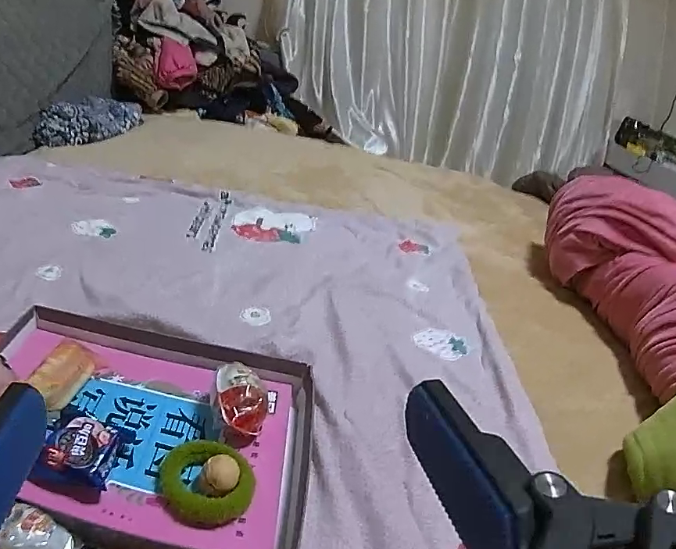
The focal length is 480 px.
(1) The surface at [498, 401] to the surface at [518, 19], how far? Roughly is fine.
Solution: 2.6 meters
(2) So how far away from us is the surface at [414, 20] in this picture? Roughly is fine.
Solution: 2.3 meters
(3) Of the surface at [545, 47] and the surface at [498, 401], which sits deeper in the scene?
Solution: the surface at [545, 47]
(4) Looking at this photo, what's the depth of the surface at [427, 123]? Roughly is fine.
Solution: 2.6 meters
(5) How far does the camera sit from the surface at [499, 37]? Roughly is fine.
Solution: 2.4 meters
(6) Is the surface at [518, 19] or the surface at [148, 268] the nearer one?
Solution: the surface at [148, 268]
